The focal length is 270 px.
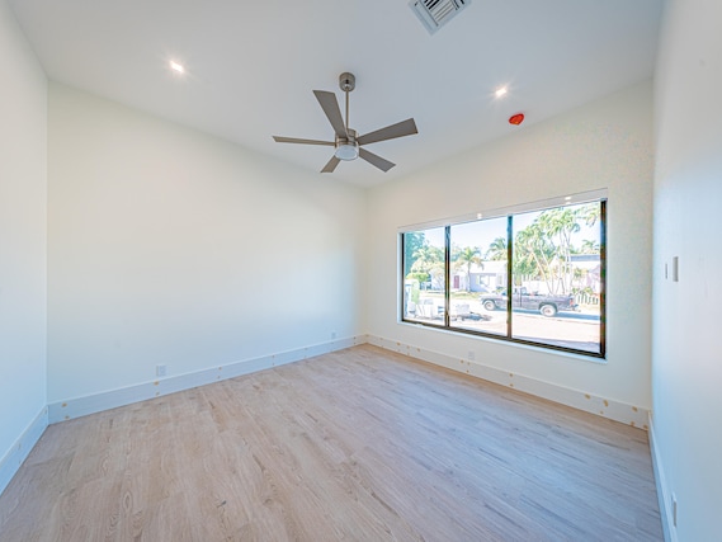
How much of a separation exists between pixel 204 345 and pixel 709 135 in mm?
4324

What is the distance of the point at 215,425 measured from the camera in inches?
98.8

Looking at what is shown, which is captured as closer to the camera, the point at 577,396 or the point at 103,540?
the point at 103,540

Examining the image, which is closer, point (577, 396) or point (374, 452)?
point (374, 452)

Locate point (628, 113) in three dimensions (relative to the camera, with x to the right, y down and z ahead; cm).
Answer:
(248, -146, 245)

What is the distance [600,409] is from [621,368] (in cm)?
45

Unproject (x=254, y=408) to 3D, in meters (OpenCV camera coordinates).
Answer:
(-1.11, 1.44, 2.81)

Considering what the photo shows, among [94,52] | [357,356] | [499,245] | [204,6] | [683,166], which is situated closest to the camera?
[683,166]

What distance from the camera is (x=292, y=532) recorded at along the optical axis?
1.49 m

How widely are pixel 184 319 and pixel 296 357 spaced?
167 cm

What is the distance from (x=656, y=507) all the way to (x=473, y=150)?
369 centimetres

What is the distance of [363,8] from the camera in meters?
1.81

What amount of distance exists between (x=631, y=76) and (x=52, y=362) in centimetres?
585

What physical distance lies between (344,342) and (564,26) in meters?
4.64

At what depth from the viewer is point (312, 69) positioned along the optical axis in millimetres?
2327

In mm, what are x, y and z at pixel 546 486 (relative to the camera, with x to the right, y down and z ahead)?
(1235, 1438, 1766)

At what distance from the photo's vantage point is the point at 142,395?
2.96 metres

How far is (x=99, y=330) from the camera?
9.05ft

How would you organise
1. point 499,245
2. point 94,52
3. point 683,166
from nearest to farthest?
point 683,166, point 94,52, point 499,245

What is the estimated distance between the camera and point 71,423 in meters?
2.54

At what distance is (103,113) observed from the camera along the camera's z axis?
278 cm

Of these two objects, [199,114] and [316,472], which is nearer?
[316,472]

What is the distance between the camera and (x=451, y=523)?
59.9 inches
